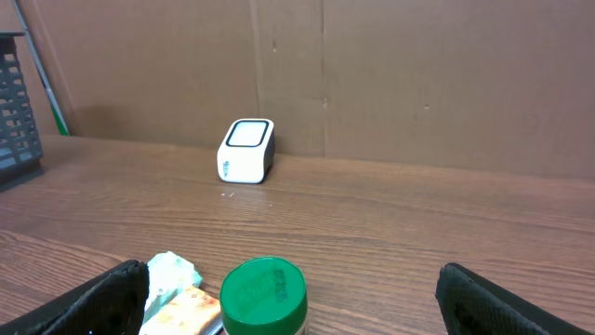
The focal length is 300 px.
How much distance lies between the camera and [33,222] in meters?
0.475

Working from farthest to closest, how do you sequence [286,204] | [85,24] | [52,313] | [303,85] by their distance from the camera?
[85,24] > [303,85] > [286,204] > [52,313]

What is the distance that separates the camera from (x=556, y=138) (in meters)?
0.498

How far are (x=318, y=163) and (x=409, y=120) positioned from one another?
19.6 cm

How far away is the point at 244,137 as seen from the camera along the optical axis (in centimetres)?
57.6

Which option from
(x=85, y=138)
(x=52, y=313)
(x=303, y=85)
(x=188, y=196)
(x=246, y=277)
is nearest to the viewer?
(x=52, y=313)

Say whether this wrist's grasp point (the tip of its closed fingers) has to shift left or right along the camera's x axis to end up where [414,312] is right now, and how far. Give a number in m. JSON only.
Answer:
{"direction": "right", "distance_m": 0.118}

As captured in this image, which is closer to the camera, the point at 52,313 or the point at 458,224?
the point at 52,313

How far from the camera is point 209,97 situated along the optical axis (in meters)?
0.707

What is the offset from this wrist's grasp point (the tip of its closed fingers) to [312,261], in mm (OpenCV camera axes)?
(22, 82, 272)

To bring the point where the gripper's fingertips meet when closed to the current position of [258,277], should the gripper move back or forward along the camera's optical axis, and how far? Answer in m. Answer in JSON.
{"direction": "forward", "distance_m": 0.142}

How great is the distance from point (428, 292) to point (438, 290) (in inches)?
10.15

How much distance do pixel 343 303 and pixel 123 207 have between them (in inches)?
15.73

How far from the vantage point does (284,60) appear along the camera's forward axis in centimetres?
60.7

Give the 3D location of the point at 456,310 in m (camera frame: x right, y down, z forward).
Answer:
(0.046, 0.041, 0.084)

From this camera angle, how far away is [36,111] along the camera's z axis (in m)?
0.969

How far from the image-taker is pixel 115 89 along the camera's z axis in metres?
0.811

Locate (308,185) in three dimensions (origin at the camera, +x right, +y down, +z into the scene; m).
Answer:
(0.024, 0.035, 0.542)

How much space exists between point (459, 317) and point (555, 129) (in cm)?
57.3

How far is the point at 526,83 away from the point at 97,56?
0.958 metres

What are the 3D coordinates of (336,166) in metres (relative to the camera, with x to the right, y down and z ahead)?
(0.084, 0.000, 0.615)

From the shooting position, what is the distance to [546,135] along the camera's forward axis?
502 millimetres

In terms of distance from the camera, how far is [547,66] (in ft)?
1.526

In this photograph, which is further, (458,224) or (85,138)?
(85,138)

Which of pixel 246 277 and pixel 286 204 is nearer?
pixel 246 277

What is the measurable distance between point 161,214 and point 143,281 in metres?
0.425

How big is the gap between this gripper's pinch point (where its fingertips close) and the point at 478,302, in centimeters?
5.0
